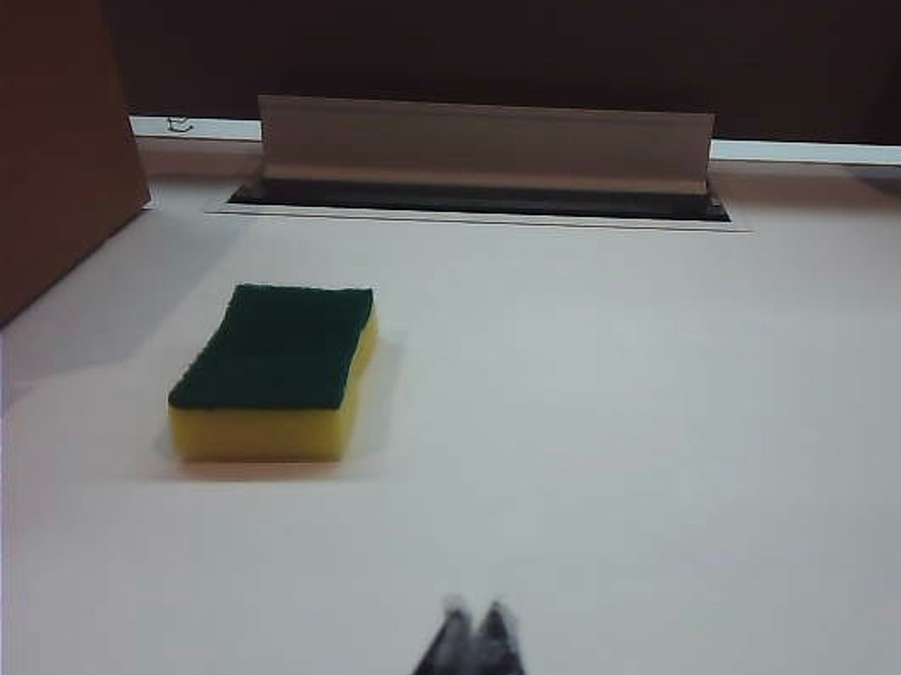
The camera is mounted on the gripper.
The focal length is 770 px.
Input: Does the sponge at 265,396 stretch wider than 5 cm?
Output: Yes.
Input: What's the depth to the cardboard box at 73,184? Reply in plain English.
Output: In this image, the depth of the cardboard box at 73,184 is roughly 46.1 cm.
